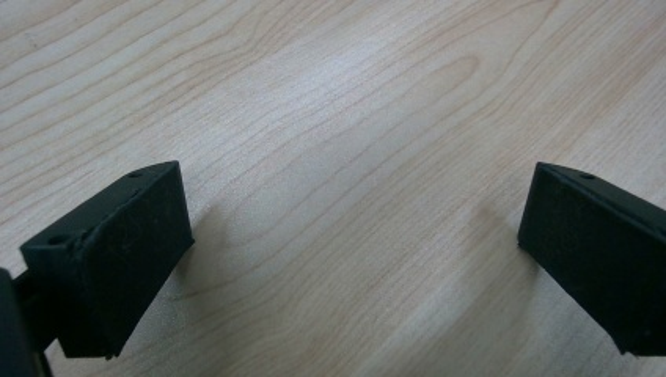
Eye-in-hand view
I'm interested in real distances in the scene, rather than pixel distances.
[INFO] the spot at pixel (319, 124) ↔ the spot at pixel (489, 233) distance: 2.4 inches
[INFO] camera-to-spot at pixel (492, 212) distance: 3.9 inches
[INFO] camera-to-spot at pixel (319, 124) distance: 4.3 inches
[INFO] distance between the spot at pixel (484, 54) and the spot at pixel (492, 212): 2.3 inches
